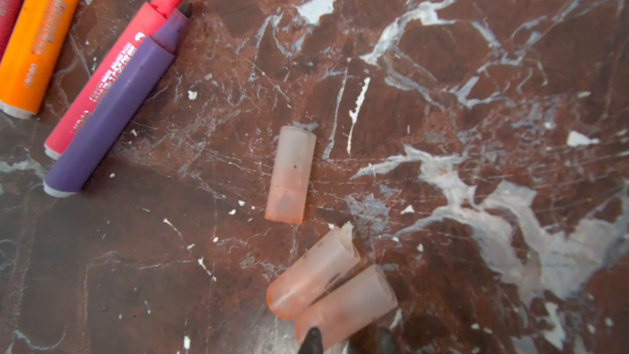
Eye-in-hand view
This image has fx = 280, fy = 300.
Operator: If the photo is revealed on screen with a downward wipe, which of the purple pen at pixel x=155, y=55 or the pen cap at pixel x=362, y=300 shows up first?
Robot: The purple pen.
Operator: If the gripper ignored the item closer to the image's bottom edge, which of the pen cap at pixel x=362, y=300 or the purple pen at pixel x=155, y=55 would it pick?
Robot: The purple pen.
Operator: Would it be accurate to say the purple pen at pixel x=155, y=55 is farther from the camera than the pen cap at pixel x=362, y=300?
Robot: Yes.
Operator: Shifting my gaze from the pen cap at pixel x=362, y=300 to the purple pen at pixel x=155, y=55 in this shot, do my eyes move left or right?
Robot: Left.
Operator: If this photo were printed mirror-reversed across a two-page spread, which page would the purple pen at pixel x=155, y=55 be on, left or right?
Robot: Right.
